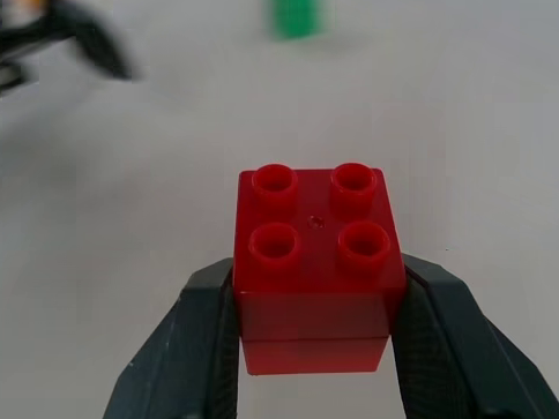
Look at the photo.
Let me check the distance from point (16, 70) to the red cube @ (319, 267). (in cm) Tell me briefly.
Straight-line distance, point (16, 70) to the red cube @ (319, 267): 24.2 cm.
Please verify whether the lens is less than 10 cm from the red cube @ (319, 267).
Yes
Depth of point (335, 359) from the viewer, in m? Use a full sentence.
From the viewpoint of this photo, point (335, 359) is 0.097 m away.
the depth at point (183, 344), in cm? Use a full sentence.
The distance between the lens and point (183, 344) is 6.5 cm.
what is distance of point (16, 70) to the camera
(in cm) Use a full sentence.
The distance between the lens and point (16, 70) is 25.2 cm.
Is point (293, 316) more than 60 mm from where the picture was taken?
Yes
